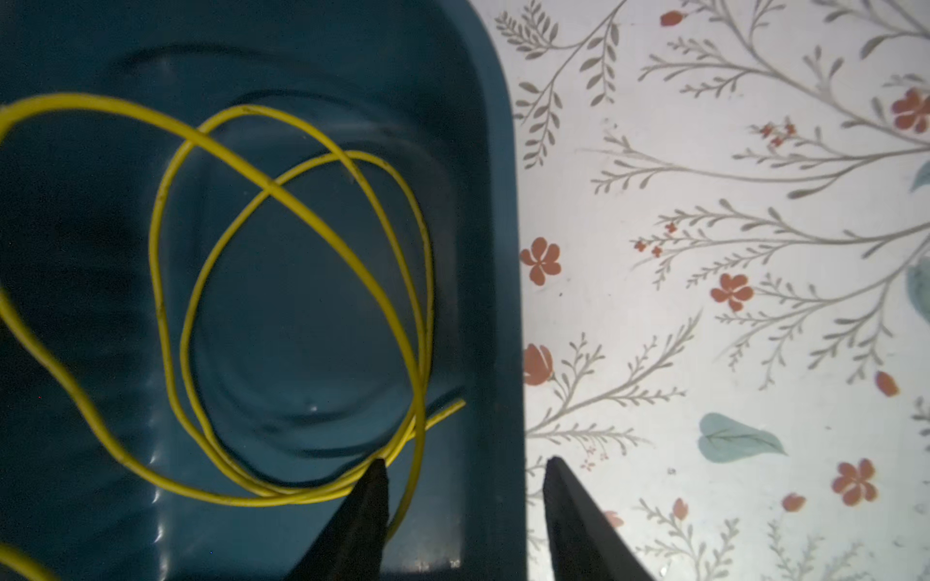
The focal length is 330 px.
Question: How far do the fingertips need to slide left or right to match up with the teal bin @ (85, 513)?
Answer: left: 0.144 metres

Question: Report the teal bin's offset above or below the gripper's aim line in the tool frame.
Answer: down: 0.039 metres

